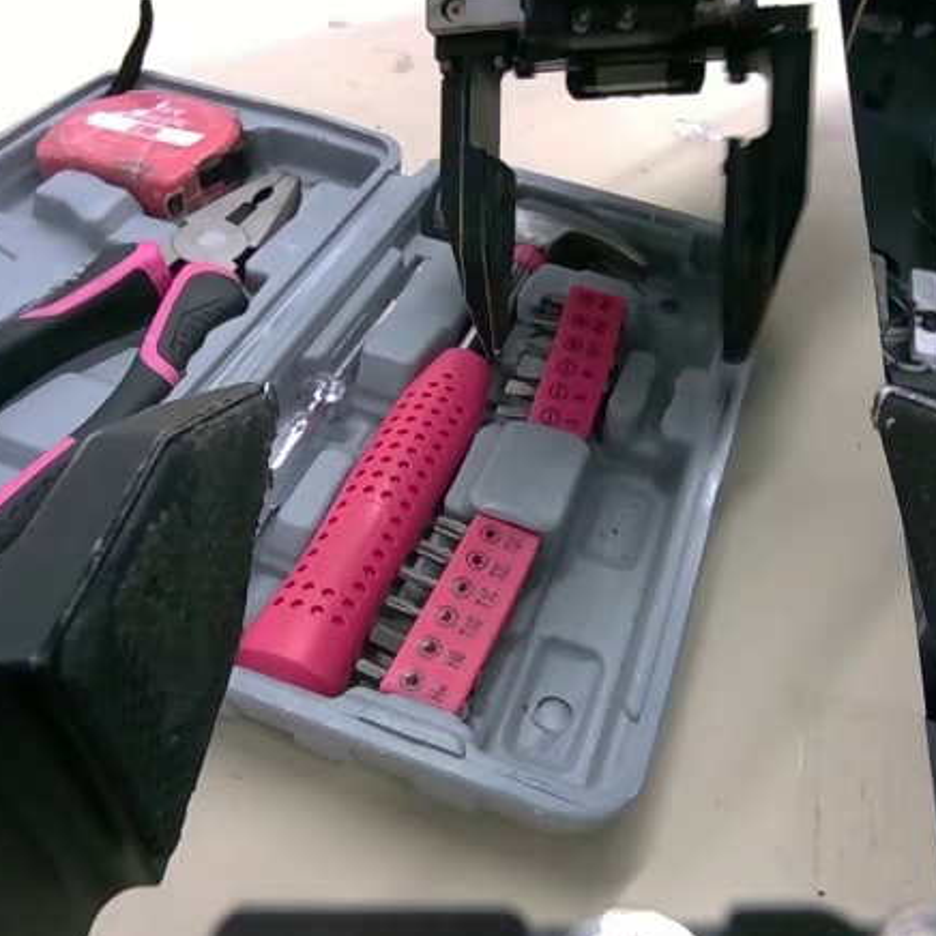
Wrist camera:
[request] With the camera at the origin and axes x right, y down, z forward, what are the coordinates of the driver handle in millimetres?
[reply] (-35, 9, 185)
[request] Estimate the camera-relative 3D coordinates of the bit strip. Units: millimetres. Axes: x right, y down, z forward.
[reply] (9, -28, 224)
